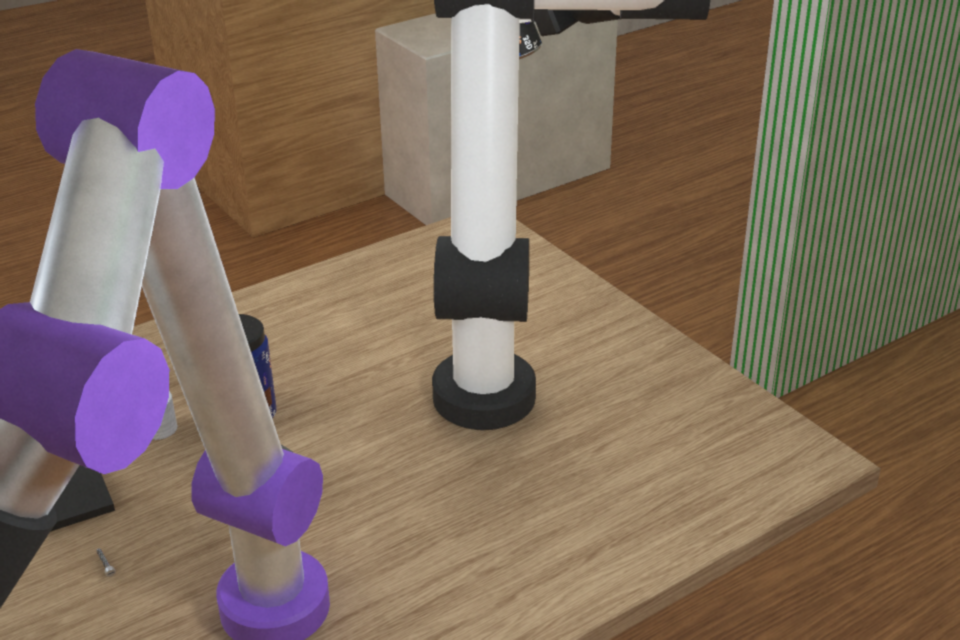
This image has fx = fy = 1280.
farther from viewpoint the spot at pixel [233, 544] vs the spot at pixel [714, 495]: spot at pixel [714, 495]
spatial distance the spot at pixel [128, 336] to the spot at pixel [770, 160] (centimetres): 175.6
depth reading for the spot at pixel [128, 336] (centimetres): 70.5
